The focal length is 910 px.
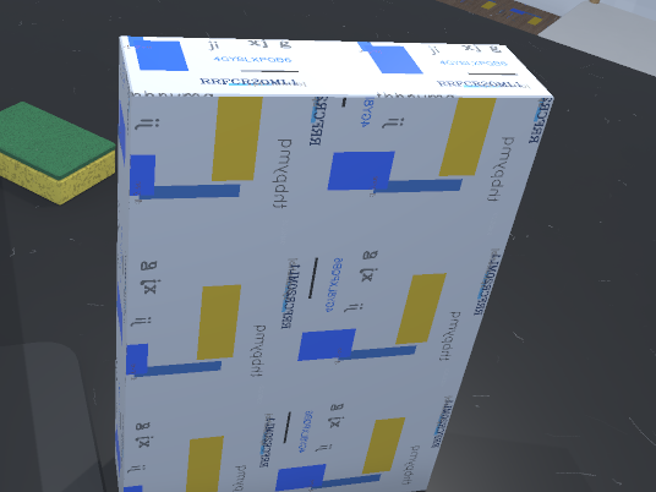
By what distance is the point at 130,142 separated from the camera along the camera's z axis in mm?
382

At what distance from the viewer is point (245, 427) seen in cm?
50.9

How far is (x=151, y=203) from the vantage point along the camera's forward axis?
0.402m

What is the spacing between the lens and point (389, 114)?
407mm

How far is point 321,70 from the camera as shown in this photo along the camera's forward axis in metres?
0.411

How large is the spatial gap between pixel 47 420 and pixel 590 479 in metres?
0.365

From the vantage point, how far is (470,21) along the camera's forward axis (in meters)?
1.277

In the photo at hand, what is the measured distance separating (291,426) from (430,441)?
0.096m

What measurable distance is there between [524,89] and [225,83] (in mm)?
141

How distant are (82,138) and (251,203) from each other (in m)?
0.450

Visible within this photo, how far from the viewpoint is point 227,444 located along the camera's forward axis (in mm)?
514

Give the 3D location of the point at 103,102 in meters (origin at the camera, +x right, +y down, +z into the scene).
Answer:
(-0.233, -0.149, 0.942)

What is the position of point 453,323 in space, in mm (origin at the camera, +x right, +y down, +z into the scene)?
(69, 43, 502)

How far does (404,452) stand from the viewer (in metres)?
0.561

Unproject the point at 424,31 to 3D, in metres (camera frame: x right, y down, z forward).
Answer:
(0.129, -0.288, 1.223)

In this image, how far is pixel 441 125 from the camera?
41.8 centimetres

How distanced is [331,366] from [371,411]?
51mm

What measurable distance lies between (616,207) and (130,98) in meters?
0.664

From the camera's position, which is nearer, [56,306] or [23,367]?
[23,367]
